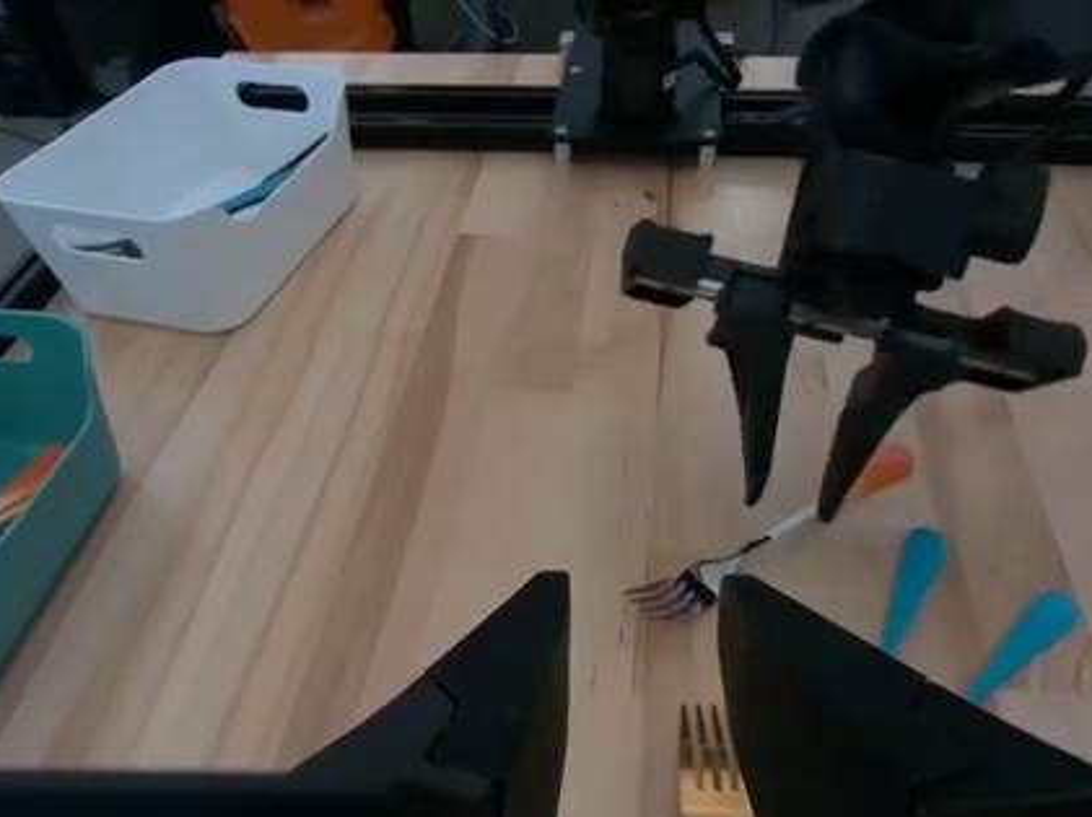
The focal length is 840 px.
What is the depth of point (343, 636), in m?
0.36
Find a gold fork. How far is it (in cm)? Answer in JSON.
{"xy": [714, 802], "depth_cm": 28.8}
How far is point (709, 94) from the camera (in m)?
0.63
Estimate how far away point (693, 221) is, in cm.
56.9
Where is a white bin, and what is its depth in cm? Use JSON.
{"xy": [162, 237], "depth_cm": 44.5}
